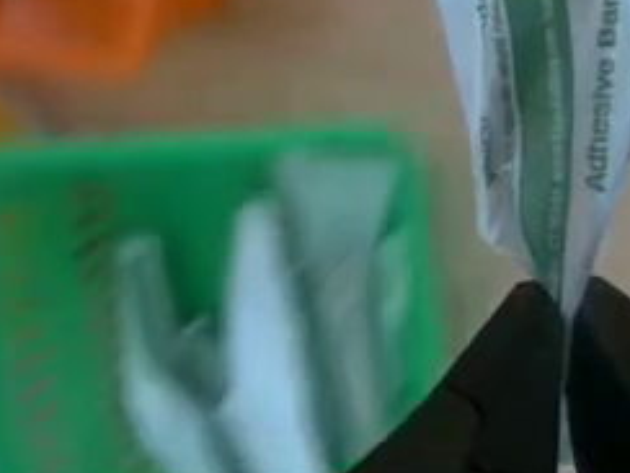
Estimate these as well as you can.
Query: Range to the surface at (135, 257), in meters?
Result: 0.248 m, roughly.
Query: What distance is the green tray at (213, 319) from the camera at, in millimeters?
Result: I'd say 253 mm.
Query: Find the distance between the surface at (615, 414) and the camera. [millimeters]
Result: Close to 74 mm.
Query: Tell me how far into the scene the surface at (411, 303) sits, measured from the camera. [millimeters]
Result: It's about 228 mm away.
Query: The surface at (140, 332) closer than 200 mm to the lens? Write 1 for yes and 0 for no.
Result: 0
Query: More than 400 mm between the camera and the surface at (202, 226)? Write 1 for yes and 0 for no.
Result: 0
